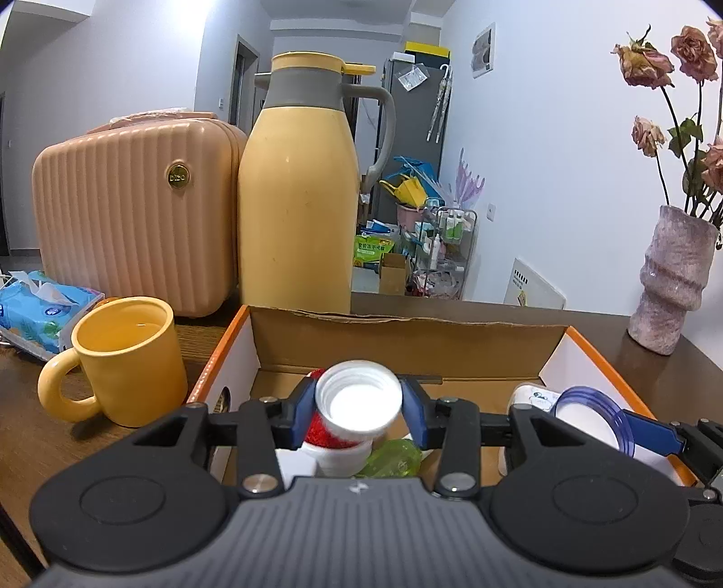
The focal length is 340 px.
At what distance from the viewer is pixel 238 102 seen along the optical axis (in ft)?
10.192

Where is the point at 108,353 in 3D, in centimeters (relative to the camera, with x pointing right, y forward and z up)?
(-17.9, 18.9, -3.7)

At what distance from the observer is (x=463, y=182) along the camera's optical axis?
2.112 metres

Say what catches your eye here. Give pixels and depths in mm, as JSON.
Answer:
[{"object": "yellow mug", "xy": [126, 358], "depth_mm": 198}, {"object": "smaller white cap", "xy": [359, 400], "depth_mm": 141}, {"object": "green bottle", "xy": [393, 459], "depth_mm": 201}, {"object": "thermos", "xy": [295, 190], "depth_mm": 319}]

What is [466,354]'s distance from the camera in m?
0.318

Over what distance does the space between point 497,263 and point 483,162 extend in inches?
26.10

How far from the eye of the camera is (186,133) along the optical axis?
276 millimetres

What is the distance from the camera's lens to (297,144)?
0.307 m

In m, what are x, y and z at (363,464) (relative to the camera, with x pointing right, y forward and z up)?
(0.002, 0.186, -0.097)

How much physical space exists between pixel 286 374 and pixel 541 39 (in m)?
1.650

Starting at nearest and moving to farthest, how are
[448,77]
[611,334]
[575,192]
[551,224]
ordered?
[611,334] < [575,192] < [551,224] < [448,77]

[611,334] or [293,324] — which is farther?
[611,334]

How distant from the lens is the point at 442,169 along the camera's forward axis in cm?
262.1

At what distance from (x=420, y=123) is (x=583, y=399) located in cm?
287.9

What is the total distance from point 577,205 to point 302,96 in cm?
105.5

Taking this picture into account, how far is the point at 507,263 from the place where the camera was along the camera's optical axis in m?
1.495

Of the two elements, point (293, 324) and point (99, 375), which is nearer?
point (99, 375)

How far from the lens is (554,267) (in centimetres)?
110.4
